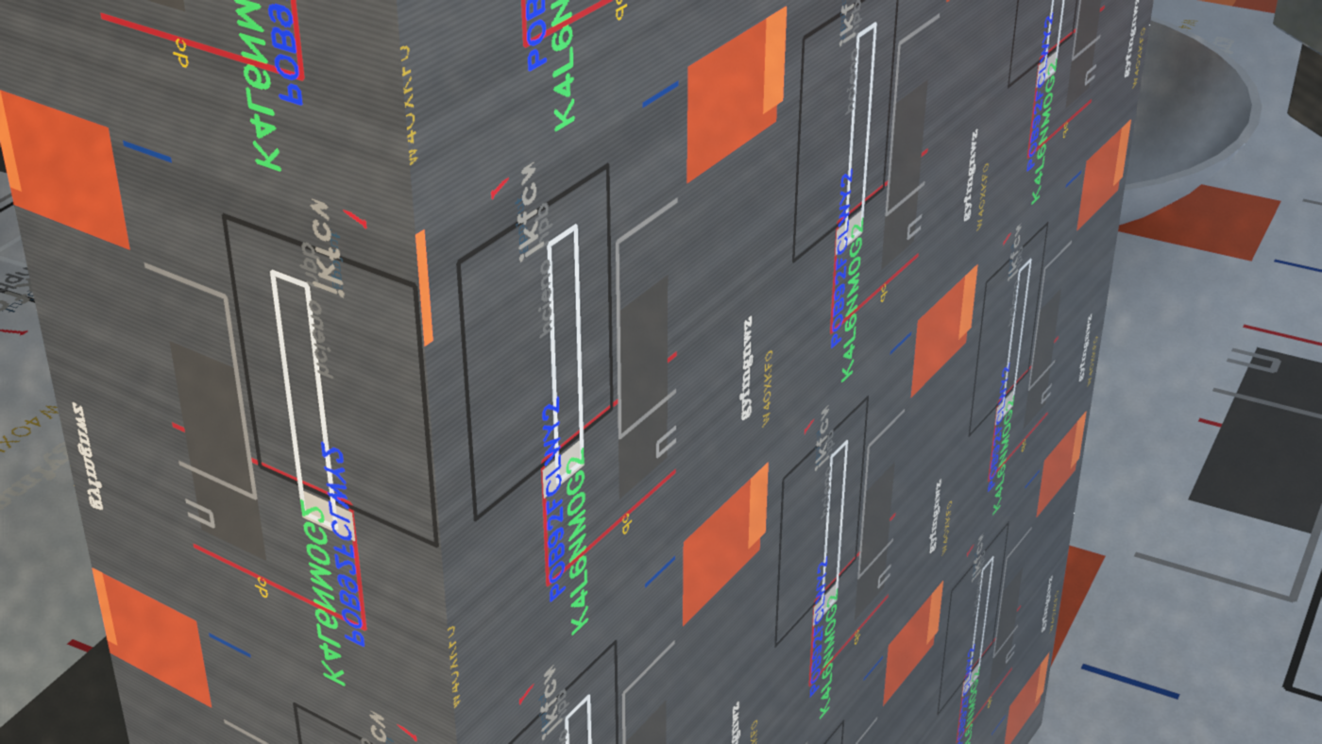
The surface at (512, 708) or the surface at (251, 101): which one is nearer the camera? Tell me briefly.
the surface at (251, 101)
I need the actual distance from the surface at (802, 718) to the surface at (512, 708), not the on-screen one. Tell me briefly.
It's about 3.3 inches.
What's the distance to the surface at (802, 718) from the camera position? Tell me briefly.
Estimated at 10.6 inches.
